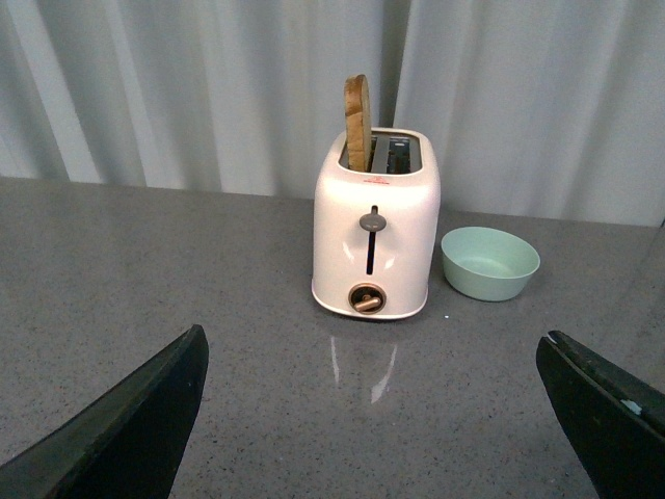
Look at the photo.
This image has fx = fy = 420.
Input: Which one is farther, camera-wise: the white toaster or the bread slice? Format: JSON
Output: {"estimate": "bread slice"}
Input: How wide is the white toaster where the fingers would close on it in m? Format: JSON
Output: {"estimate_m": 0.117}
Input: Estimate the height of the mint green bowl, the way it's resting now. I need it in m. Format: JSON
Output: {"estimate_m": 0.046}
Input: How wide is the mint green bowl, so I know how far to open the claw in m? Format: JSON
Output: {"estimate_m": 0.114}
